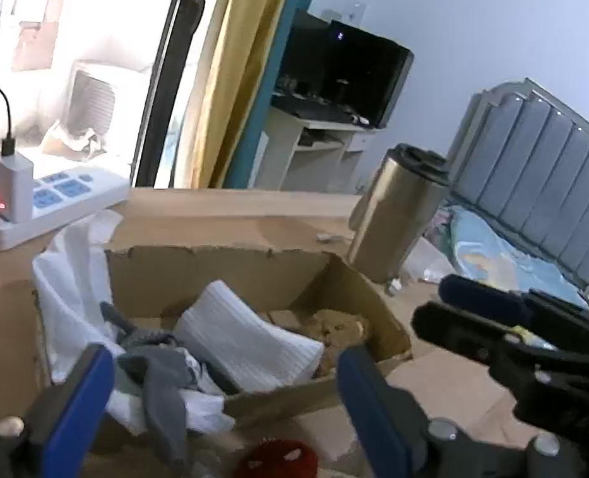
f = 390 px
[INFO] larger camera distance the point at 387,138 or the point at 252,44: point at 387,138
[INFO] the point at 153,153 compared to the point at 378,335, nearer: point at 378,335
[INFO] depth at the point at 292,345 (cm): 26.3
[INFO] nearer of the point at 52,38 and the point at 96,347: point at 96,347
